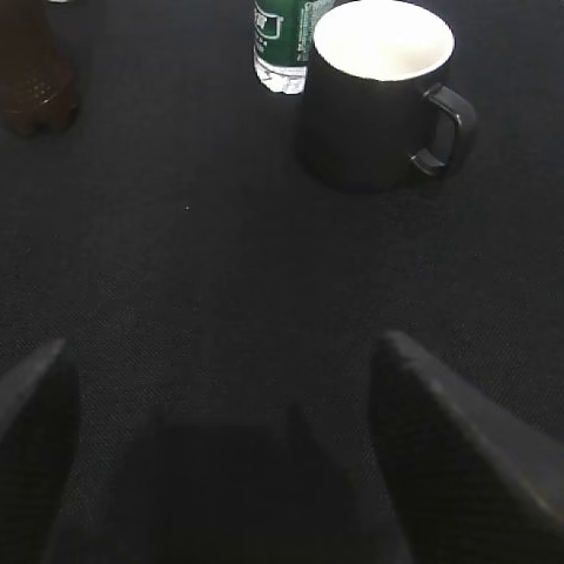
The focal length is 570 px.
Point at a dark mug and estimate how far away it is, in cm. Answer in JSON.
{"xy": [376, 96], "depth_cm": 30.1}
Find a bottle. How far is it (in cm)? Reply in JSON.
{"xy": [29, 76], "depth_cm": 36.5}
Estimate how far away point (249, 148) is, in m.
0.380
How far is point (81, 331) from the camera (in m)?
0.307
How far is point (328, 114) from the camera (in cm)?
32.5
